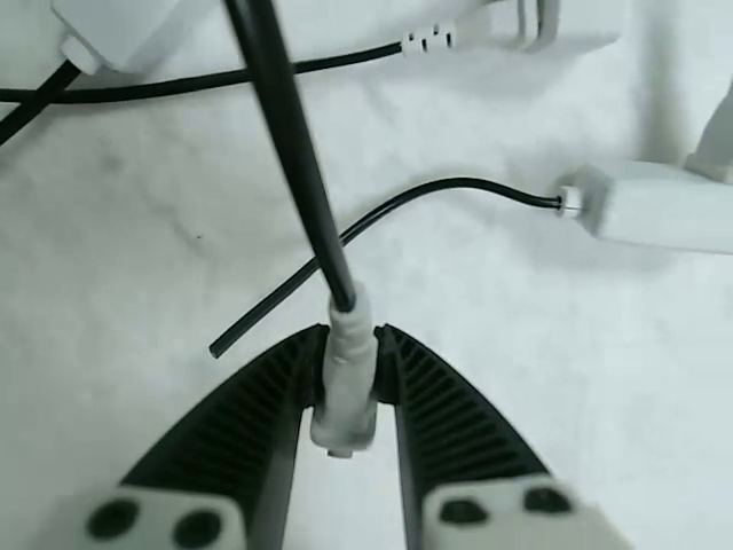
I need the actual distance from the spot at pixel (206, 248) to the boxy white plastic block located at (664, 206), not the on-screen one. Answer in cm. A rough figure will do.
Best guess: 14 centimetres.

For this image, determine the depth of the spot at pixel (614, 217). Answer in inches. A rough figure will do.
Around 6 inches.

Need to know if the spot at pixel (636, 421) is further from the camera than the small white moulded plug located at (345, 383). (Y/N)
Y

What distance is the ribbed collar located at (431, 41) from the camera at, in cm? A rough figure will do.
I'd estimate 15 centimetres.

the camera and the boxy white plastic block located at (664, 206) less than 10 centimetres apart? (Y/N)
N

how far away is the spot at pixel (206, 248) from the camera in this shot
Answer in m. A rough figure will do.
Approximately 0.18 metres.

